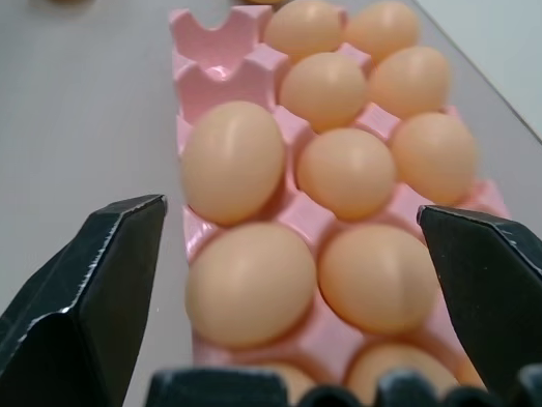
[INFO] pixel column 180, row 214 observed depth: 19.6 cm
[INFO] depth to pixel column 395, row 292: 14.1 cm
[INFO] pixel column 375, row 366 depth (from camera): 13.7 cm
